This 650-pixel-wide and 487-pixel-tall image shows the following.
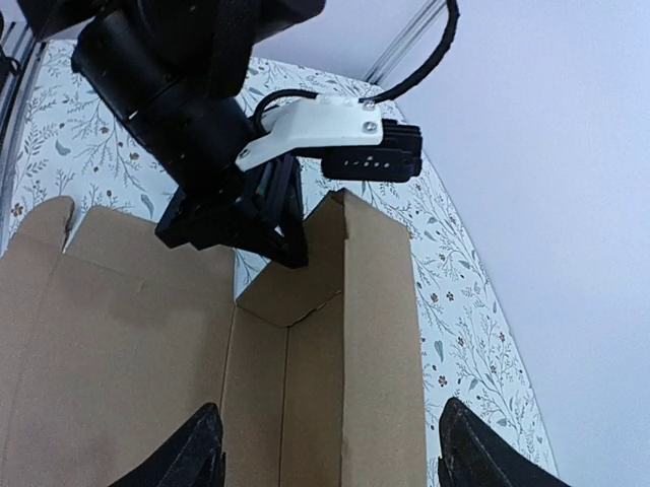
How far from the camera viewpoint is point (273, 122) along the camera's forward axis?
7.19 inches

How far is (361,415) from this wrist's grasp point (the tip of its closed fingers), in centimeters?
4.7

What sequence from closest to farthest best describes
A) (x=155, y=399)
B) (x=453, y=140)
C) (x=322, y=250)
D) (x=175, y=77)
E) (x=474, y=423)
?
(x=474, y=423) → (x=175, y=77) → (x=322, y=250) → (x=155, y=399) → (x=453, y=140)

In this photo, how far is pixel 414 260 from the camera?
51.6 cm

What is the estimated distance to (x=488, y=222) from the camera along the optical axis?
603mm

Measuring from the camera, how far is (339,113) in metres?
0.17

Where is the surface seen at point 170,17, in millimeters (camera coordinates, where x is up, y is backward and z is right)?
(83, -101, -58)

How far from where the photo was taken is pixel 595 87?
0.40m

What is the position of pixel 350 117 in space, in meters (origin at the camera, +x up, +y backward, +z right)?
(0.064, -0.169, 0.012)

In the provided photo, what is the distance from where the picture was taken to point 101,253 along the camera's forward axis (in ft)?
0.94

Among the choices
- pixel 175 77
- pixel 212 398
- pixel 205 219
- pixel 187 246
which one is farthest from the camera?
pixel 187 246

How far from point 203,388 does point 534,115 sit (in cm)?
63.3

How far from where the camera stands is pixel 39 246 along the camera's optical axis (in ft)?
0.82

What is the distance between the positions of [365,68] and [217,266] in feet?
2.09

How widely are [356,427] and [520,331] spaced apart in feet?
1.83

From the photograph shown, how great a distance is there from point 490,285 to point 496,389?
7.81 inches

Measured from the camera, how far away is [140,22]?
111mm

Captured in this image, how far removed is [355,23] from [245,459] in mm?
757

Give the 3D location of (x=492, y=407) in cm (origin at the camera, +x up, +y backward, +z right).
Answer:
(-25.6, -45.3, 25.6)

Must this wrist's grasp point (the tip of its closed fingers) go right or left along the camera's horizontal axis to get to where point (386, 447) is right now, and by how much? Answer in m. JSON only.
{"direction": "right", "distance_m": 0.025}

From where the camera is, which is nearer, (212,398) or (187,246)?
(212,398)

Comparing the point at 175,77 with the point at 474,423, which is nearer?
the point at 474,423

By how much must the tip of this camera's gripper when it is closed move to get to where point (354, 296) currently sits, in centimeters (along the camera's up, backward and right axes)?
(2.6, -7.4, 1.3)

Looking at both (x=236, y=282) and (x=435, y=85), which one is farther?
(x=435, y=85)

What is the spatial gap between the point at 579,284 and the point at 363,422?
0.52 m

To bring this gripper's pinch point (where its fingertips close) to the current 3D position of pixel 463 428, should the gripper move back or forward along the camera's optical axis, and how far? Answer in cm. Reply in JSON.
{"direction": "back", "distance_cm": 1.9}

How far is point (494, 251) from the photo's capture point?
597 mm
